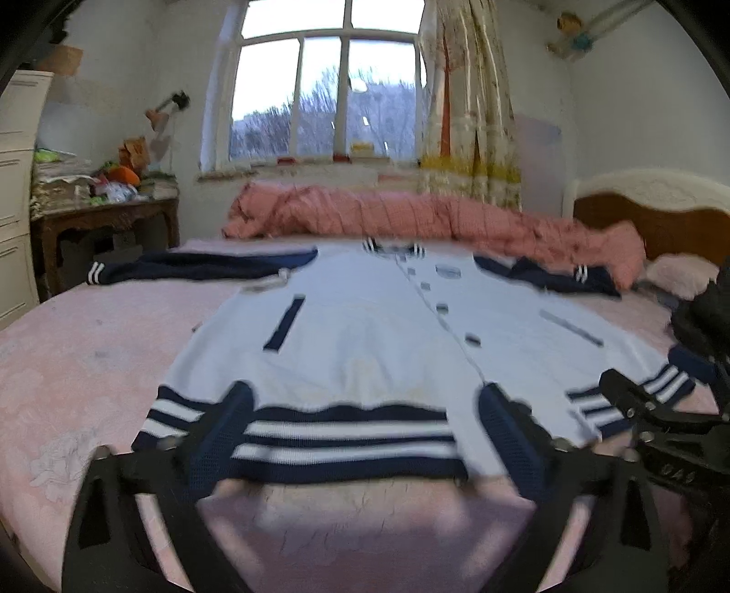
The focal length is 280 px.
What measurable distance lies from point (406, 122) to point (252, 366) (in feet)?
5.329

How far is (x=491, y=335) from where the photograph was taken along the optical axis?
0.947 ft

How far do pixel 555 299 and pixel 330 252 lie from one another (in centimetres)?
54.0

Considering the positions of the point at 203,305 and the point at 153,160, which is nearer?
the point at 203,305

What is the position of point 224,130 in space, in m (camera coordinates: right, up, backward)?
(-0.846, 1.064, -1.310)

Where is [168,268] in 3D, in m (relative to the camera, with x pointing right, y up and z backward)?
(-0.422, 0.080, -0.499)

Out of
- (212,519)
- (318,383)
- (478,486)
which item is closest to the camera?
(212,519)

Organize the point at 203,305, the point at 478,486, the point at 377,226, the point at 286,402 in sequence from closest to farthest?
1. the point at 478,486
2. the point at 286,402
3. the point at 203,305
4. the point at 377,226

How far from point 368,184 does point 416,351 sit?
1260 mm

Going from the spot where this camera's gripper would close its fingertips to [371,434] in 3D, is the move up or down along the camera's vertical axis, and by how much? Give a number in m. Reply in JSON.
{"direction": "down", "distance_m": 0.040}

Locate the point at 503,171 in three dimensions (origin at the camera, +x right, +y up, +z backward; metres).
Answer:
(0.709, 0.677, -1.169)

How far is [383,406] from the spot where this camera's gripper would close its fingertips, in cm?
5.3

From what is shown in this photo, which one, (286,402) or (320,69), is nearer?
(286,402)

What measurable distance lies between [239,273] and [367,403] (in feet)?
1.337

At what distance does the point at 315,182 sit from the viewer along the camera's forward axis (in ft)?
4.310

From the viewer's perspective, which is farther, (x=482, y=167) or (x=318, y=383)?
(x=482, y=167)

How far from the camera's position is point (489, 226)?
96.8 cm

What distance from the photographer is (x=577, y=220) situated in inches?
48.26

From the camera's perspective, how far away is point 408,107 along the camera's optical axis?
52.19 inches

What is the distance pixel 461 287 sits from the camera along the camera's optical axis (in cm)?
49.8

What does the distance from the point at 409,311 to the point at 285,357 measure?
0.175 m

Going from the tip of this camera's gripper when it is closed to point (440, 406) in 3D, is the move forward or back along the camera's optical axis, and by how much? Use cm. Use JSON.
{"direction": "forward", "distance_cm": 4.5}

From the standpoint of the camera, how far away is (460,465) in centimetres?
12.6

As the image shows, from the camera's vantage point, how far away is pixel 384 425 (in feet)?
0.514

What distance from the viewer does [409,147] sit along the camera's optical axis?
1.402 m

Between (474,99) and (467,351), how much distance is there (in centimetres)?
138.3

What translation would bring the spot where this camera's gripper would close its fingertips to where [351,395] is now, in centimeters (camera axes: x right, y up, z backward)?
(-0.7, -2.6, -5.3)
